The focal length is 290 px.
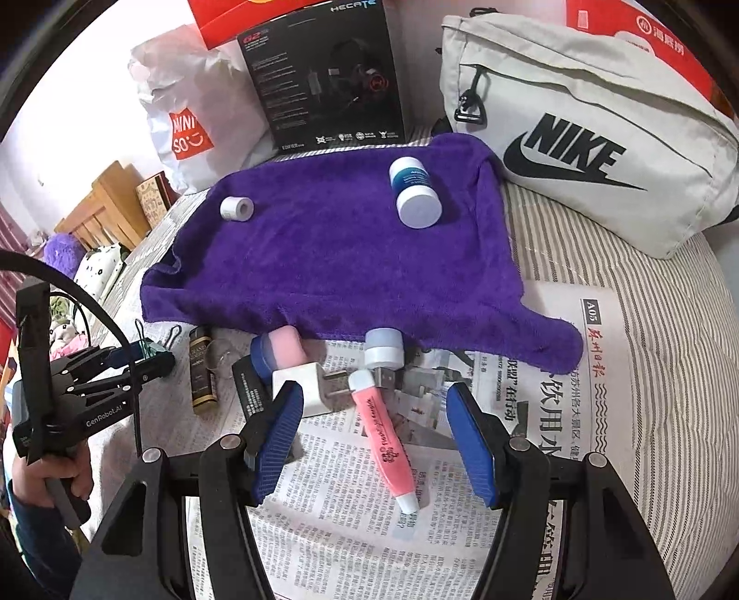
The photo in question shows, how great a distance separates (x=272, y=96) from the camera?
0.305 metres

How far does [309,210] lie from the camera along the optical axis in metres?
0.279

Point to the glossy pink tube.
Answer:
[385,438]

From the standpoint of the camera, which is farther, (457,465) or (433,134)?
(433,134)

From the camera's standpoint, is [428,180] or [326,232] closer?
[428,180]

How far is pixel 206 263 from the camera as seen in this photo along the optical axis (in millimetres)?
270

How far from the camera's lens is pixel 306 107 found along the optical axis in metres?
0.320

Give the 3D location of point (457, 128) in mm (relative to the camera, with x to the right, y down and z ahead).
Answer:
(90, -202, 251)

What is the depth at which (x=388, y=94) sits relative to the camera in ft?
0.942

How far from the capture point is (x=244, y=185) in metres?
0.318

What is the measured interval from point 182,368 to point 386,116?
38.2 centimetres

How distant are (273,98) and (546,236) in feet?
1.319

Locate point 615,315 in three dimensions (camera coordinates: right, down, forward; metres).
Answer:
(0.174, 0.001, 0.151)

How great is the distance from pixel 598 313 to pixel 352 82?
375mm

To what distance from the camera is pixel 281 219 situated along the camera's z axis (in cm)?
28.0

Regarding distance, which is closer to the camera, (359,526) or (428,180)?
(359,526)

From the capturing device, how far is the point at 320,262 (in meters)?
0.232

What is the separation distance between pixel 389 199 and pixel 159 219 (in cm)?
80.4
